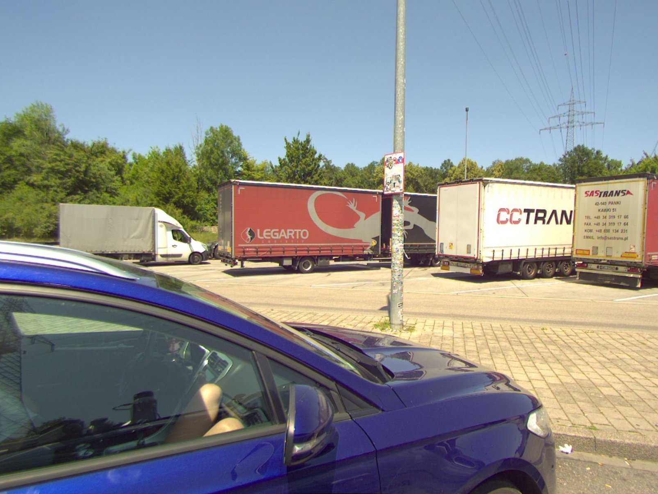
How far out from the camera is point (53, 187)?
3768 centimetres

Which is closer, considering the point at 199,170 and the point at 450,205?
the point at 450,205

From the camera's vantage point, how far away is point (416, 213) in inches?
880

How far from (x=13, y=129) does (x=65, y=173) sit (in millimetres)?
12865

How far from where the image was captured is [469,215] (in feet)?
52.4

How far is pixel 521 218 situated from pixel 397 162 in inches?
493

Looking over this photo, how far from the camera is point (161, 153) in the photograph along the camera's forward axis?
4570 centimetres

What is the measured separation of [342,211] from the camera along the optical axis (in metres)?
20.0

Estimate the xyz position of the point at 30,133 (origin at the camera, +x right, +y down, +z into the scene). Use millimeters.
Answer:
(-30294, -11031, 42461)

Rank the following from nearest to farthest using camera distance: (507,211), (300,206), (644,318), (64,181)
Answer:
(644,318) < (507,211) < (300,206) < (64,181)

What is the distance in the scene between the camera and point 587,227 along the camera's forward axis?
50.8 ft

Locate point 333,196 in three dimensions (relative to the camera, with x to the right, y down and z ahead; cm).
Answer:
(24, -234, 1973)

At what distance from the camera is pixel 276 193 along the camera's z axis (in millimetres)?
18318

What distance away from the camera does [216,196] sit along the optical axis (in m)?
19.4

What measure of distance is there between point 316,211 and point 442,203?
19.3 feet

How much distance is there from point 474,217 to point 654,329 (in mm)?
9042

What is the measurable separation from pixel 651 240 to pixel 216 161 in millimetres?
36010

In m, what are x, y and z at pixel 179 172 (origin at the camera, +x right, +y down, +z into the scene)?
(-13.76, -6.64, 38.04)

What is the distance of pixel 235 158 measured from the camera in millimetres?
41964

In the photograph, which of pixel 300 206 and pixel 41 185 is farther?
pixel 41 185

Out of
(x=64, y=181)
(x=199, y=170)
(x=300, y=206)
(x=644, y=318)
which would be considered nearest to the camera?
(x=644, y=318)

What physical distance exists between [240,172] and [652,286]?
120ft

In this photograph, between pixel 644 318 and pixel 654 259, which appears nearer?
pixel 644 318
